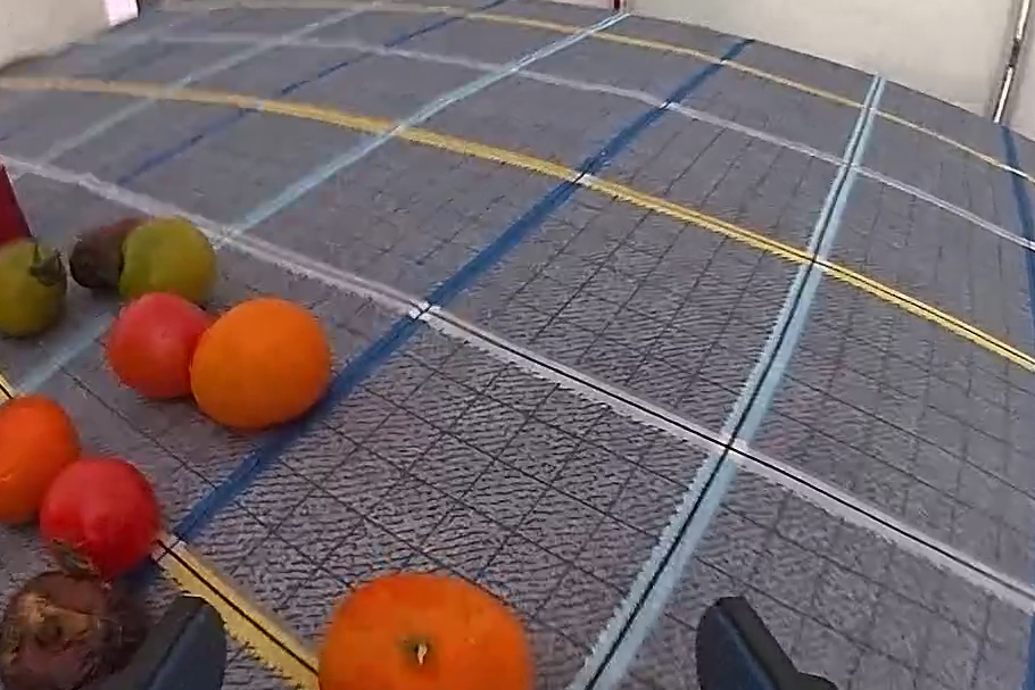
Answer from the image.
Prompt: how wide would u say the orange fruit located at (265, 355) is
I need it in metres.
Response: About 0.04 m.

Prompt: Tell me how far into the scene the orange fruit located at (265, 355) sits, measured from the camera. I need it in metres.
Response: About 0.18 m.

